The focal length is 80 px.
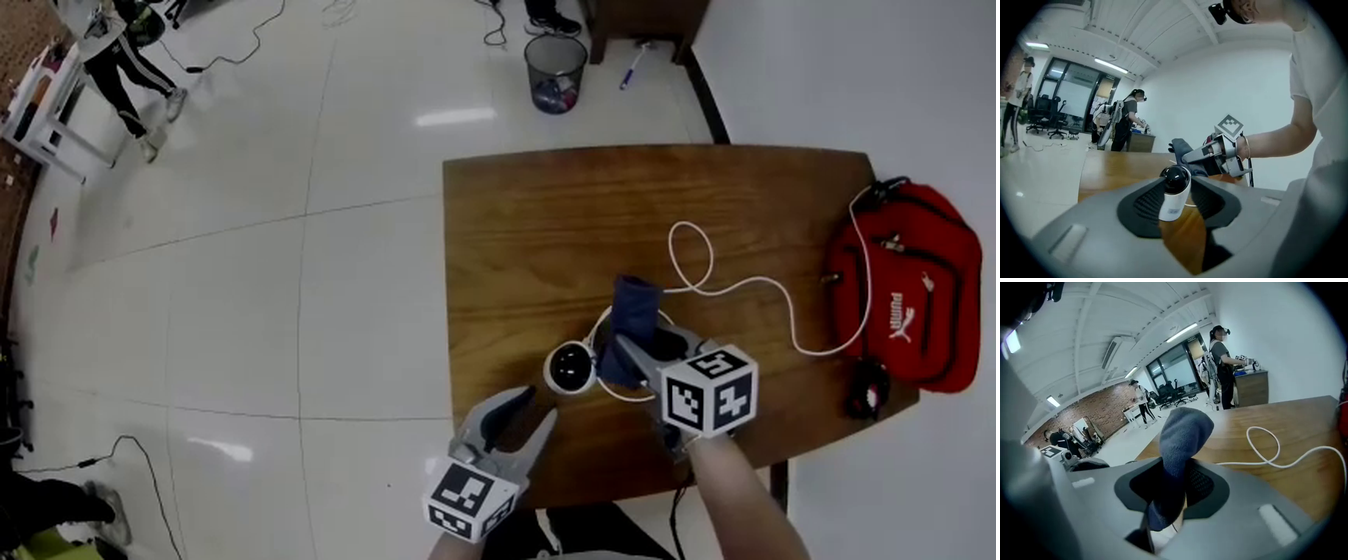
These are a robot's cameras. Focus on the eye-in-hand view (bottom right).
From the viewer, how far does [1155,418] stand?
9.923 ft

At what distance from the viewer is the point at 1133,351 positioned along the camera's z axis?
2.50 m

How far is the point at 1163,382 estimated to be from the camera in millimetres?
4438

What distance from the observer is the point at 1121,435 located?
3062mm

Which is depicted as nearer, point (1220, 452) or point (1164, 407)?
point (1220, 452)

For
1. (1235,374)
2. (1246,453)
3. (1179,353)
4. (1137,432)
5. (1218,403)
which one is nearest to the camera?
(1246,453)

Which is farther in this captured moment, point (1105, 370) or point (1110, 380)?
point (1110, 380)

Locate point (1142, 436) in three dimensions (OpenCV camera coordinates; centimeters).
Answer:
(-93.4, 51.6, 225.2)

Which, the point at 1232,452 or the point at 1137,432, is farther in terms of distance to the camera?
the point at 1137,432

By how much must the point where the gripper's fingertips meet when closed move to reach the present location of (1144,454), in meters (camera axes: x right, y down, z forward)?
(-0.116, 0.093, 0.203)

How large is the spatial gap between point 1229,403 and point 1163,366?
4.03 m

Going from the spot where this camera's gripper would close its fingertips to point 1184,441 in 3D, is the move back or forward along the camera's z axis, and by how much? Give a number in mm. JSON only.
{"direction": "back", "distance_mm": 23}

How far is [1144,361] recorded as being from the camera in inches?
152.10

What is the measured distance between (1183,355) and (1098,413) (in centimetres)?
507.8

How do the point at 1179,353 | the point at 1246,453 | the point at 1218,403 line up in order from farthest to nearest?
1. the point at 1179,353
2. the point at 1218,403
3. the point at 1246,453

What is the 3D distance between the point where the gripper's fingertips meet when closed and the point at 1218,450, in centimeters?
15.9

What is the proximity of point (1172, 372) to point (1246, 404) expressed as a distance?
153.70 inches

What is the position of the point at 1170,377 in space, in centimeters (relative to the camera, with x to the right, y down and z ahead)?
(-19.3, -220.4, 416.5)

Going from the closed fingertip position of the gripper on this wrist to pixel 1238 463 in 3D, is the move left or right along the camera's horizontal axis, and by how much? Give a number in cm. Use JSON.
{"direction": "right", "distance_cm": 14.5}

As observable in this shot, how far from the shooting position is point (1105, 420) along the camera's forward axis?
3518mm

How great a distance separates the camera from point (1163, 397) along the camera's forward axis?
405.1cm

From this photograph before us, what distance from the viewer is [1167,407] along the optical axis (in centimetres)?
370.1

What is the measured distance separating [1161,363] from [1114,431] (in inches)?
176.78

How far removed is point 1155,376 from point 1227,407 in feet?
14.40

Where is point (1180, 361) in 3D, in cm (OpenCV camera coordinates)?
(27.6, -276.8, 355.3)

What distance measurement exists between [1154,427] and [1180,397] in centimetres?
164.1

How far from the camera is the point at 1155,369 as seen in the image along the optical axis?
4.21m
